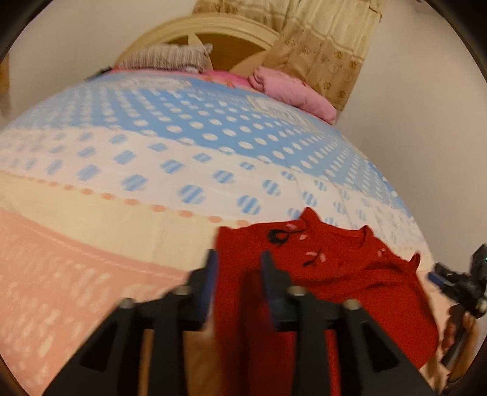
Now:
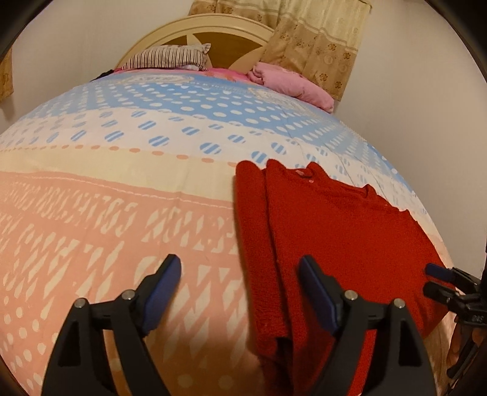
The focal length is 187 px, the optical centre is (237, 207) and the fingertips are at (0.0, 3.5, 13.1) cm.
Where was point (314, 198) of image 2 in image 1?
[303, 262]
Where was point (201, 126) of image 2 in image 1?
[185, 158]
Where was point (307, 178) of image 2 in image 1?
[299, 232]
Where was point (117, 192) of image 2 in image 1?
[88, 259]
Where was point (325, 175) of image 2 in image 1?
[319, 224]
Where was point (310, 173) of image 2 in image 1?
[303, 225]
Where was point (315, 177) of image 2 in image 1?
[308, 230]
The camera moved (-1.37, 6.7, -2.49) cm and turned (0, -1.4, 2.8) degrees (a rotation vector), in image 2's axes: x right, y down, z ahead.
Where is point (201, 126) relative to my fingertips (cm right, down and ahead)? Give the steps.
Match in image 1: (185, 158)
Lens distortion: too large to triangulate
Depth ≈ 29.0 cm
Right of the camera ≈ -6.1 cm
Down from the camera ≈ -13.7 cm
Offset = (right, down, depth) - fingertips = (-6.1, -13.7, 29.0) - (0.0, 3.5, 13.1) = (-6.1, -17.2, 15.9) cm
Between the fingers? no
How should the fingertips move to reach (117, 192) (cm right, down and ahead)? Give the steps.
Match in image 1: (88, 259)
Lens distortion: too large to triangulate
Depth ≈ 15.2 cm
Right of the camera ≈ -11.5 cm
Down from the camera ≈ -1.4 cm
Offset = (right, down, depth) - fingertips = (-11.5, -1.4, 15.2) - (0.0, 3.5, 13.1) = (-11.5, -4.9, 2.1) cm
Between the fingers? no
